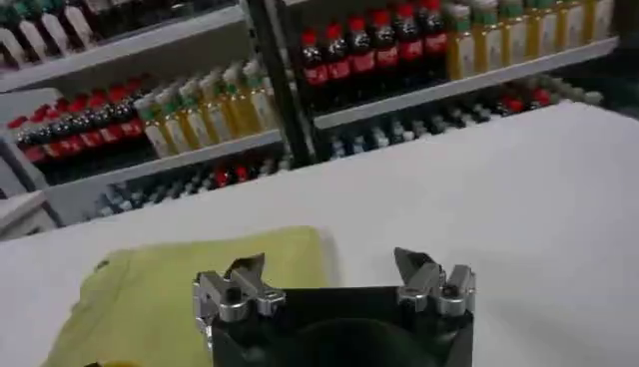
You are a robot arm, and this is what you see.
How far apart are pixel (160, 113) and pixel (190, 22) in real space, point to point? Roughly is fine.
approx. 30 centimeters
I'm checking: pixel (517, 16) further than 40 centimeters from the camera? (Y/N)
Y
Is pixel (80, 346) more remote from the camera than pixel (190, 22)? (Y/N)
N
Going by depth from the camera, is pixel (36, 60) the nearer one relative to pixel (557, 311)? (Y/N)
N
